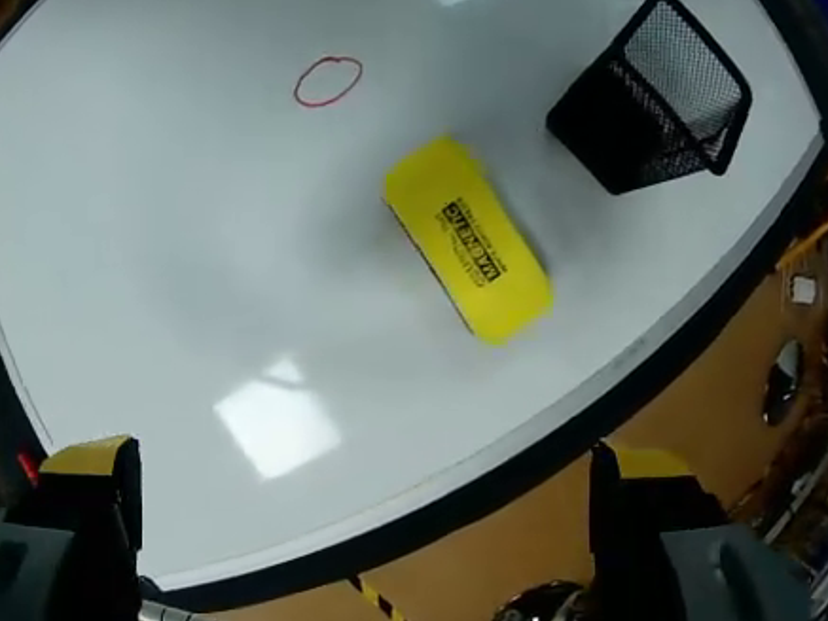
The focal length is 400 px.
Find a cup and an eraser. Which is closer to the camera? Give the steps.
Cup: pixel (647, 93), depth ~ 12.8 cm
Eraser: pixel (465, 267), depth ~ 20.2 cm
Depths: 12.8 < 20.2
Answer: cup
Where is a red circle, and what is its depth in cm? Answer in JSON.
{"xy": [328, 82], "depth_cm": 23.0}
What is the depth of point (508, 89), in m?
0.224
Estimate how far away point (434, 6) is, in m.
0.225
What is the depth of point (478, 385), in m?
0.228
